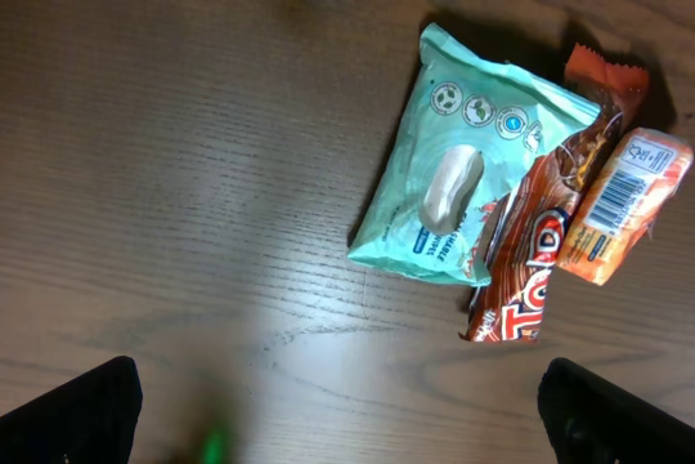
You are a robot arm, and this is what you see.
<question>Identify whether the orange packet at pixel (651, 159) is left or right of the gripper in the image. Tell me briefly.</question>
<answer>Hmm, right.</answer>
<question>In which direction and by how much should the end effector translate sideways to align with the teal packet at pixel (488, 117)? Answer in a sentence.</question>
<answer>My estimate is 6.5 cm right.</answer>
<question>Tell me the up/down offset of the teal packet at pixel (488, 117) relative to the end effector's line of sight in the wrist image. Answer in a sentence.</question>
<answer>I'd say 3.8 cm up.</answer>
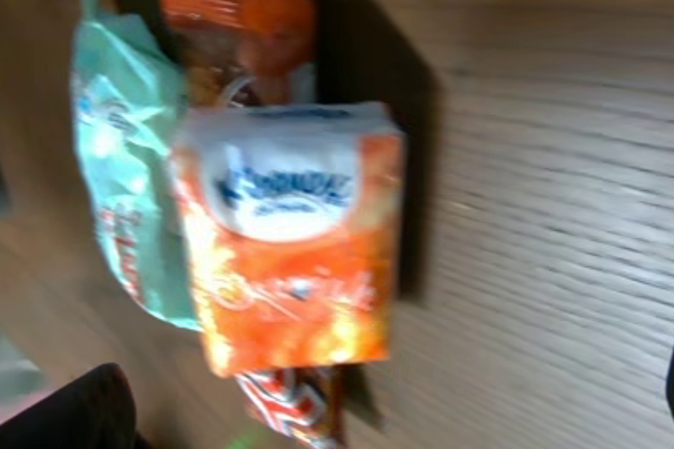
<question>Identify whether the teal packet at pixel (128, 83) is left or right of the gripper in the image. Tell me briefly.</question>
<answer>Hmm, left.</answer>
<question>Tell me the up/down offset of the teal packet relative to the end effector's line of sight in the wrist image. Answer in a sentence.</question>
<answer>I'd say 3.7 cm up.</answer>
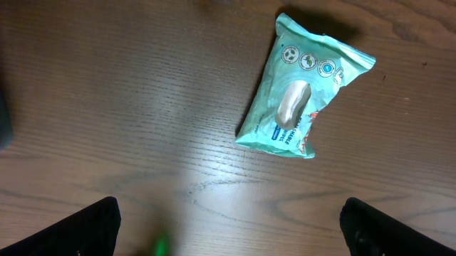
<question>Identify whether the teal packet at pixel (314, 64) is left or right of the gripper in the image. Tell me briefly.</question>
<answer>Hmm, right.</answer>
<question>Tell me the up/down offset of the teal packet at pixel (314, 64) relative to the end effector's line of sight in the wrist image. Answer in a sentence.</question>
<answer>I'd say 3.8 cm up.</answer>
